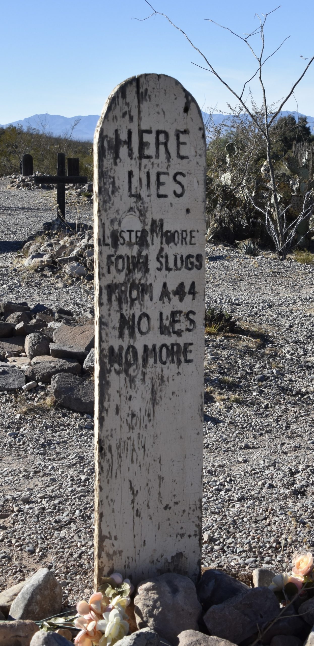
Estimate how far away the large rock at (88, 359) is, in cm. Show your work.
Edge pixels: (92, 348), (90, 372)
Real size ≈ 21.2 cm
Apparent size = sqrt((92 - 90)^2 + (372 - 348)^2) = 24 px
Focal length ≈ 570 px
Distance = focal length * real size / apparent size = 570 * 21.2 / 24 = 503.5 cm
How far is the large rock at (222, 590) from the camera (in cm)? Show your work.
Edge pixels: (203, 607), (247, 585)
Real size ≈ 17.9 cm
Apparent size = sqrt((247 - 203)^2 + (607 - 585)^2) = 49 px
Distance = focal length * real size / apparent size = 570 * 17.9 / 49 = 208.2 cm
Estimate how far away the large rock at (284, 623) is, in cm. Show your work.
Edge pixels: (293, 606), (262, 643)
Real size ≈ 16.5 cm
Apparent size = sqrt((293 - 262)^2 + (643 - 606)^2) = 48 px
Distance = focal length * real size / apparent size = 570 * 16.5 / 48 = 195.9 cm
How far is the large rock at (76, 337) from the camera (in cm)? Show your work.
Edge pixels: (52, 336), (94, 337)
Real size ≈ 39.3 cm
Apparent size = sqrt((94 - 52)^2 + (337 - 336)^2) = 42 px
Distance = focal length * real size / apparent size = 570 * 39.3 / 42 = 533.4 cm
